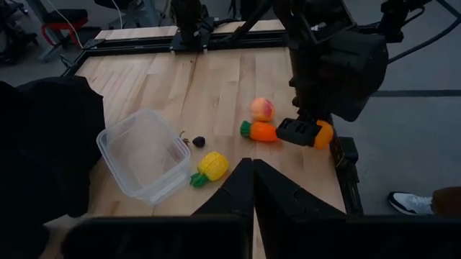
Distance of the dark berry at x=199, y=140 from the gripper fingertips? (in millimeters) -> 399 mm
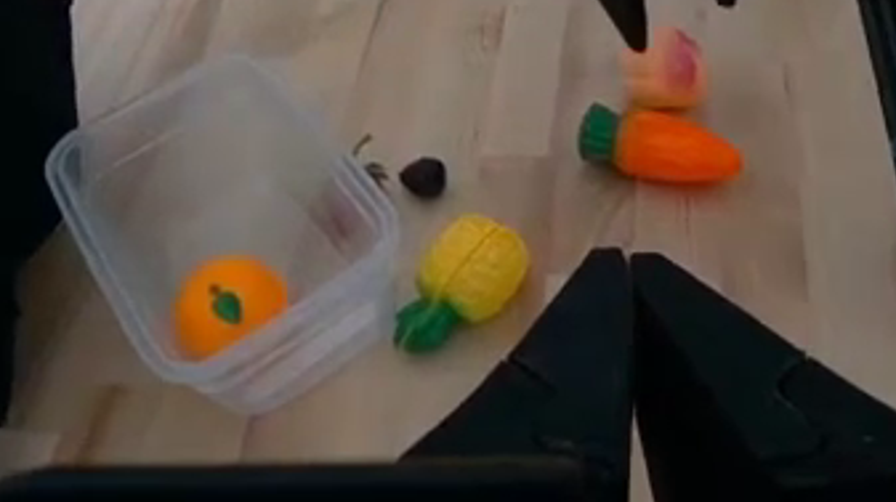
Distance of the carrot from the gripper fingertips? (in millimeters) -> 376 mm
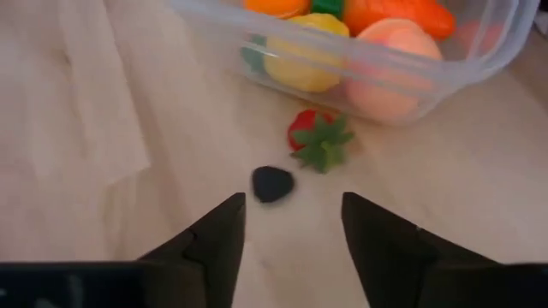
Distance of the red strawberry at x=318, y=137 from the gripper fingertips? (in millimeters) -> 75 mm
